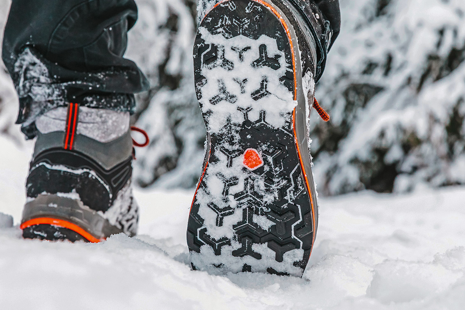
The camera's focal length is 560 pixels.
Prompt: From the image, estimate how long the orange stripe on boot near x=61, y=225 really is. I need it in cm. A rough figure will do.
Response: That's around 9 centimeters.

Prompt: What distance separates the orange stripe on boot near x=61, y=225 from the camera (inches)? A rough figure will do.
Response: Close to 24 inches.

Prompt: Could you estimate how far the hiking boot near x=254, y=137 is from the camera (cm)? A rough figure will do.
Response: Depth: 54 centimeters.

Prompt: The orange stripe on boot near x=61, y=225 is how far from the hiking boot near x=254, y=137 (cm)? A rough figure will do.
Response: Best guess: 24 centimeters.

